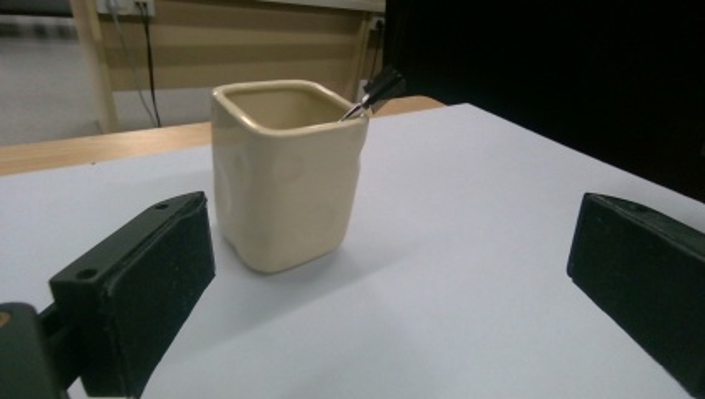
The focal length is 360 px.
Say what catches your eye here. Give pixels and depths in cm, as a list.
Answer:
- cup (286, 170): 19.8 cm

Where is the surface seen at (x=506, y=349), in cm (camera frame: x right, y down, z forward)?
(9.9, 9.7, 23.1)

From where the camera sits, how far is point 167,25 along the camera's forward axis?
4.409 feet

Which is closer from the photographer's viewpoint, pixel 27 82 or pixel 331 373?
pixel 331 373

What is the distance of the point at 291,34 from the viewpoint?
5.422 ft

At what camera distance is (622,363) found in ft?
0.776

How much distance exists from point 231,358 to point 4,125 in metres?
2.243

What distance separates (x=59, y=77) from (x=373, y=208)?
9.226 ft

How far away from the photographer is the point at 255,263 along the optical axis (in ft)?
0.783

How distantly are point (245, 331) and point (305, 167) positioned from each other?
0.337ft

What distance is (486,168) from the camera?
45.3 cm

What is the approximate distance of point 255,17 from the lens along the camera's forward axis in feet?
4.975

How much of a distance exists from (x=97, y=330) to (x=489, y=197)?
15.33 inches

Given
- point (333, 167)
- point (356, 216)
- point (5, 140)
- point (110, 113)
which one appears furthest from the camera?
point (5, 140)

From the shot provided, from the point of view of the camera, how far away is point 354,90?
200.2 centimetres

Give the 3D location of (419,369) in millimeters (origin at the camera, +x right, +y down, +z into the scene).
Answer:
(39, 99, 209)

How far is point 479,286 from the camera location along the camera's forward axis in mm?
275

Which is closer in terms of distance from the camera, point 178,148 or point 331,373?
point 331,373
